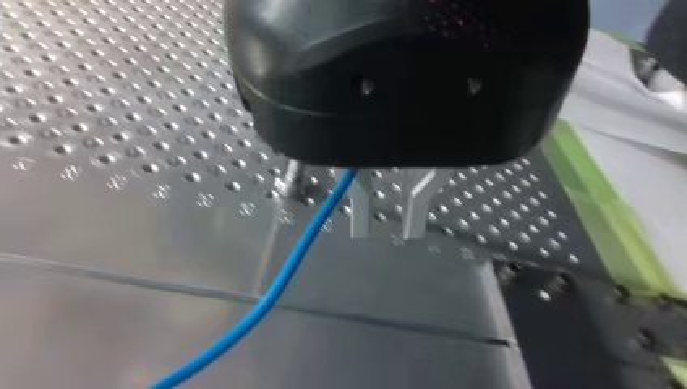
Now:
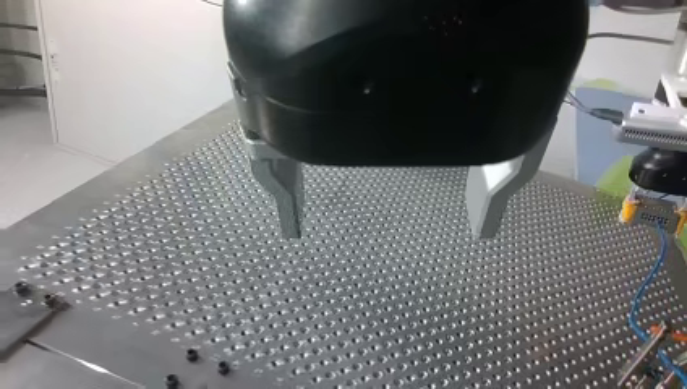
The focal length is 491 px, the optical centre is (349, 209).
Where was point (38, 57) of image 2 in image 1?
out of view
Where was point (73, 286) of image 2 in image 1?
out of view
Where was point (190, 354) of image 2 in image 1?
out of view
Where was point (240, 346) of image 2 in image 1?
out of view
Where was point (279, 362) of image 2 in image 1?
out of view
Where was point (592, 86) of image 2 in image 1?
out of view
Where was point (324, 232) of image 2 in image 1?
out of view
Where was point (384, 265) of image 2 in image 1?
out of view
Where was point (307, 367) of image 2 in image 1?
out of view
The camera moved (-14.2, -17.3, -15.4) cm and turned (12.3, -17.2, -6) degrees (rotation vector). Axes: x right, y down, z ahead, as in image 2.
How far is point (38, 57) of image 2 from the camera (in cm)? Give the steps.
Match in image 1: out of view, so can't triangulate
Estimated depth ≈ 193.4 cm
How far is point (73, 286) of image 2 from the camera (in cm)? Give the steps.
Match in image 1: out of view, so can't triangulate
Estimated depth ≈ 47.0 cm
